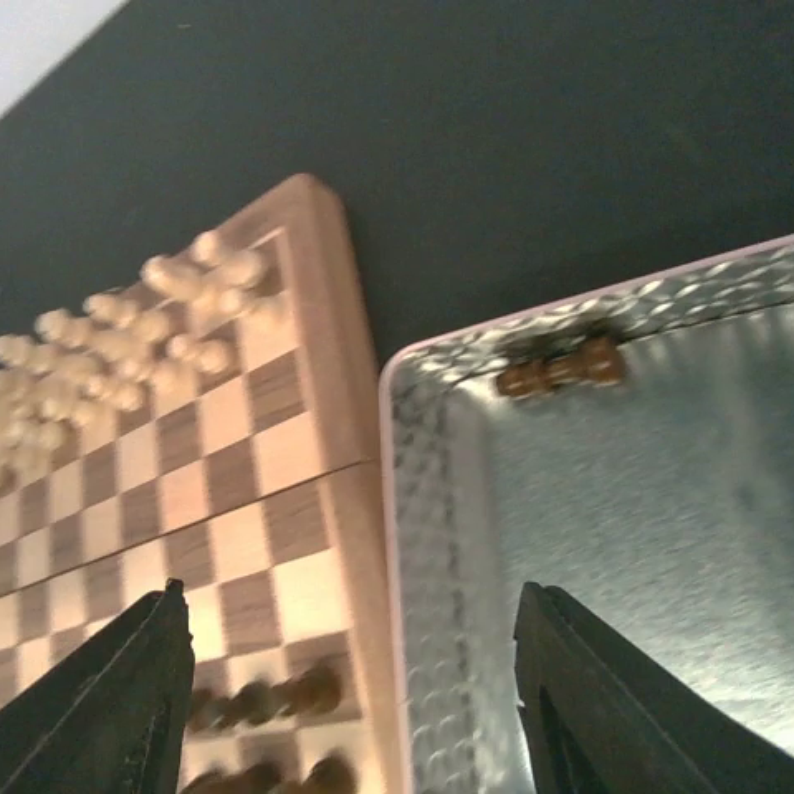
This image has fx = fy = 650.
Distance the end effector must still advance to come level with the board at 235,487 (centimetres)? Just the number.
16.2

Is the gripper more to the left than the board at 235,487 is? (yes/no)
no

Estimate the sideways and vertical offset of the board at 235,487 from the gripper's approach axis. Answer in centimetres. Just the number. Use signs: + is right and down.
[-4.8, 8.4]

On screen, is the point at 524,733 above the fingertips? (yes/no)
no

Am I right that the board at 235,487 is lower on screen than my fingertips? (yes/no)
no

